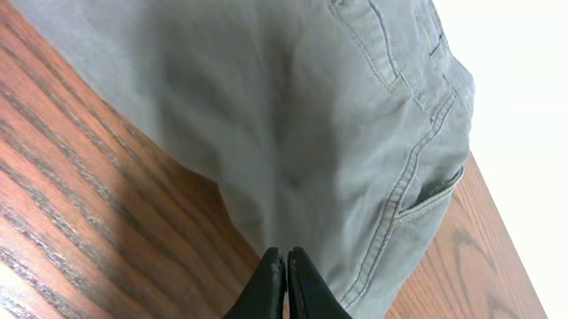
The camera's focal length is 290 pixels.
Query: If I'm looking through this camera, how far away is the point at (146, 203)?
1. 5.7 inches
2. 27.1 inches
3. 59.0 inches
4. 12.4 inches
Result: 1
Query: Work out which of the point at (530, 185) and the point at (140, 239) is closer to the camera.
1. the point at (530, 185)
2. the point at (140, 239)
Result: 2
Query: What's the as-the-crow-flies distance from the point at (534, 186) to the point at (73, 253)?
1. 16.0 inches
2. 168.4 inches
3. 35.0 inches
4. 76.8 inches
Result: 1
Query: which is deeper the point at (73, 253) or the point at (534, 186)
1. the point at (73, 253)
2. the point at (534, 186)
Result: 2
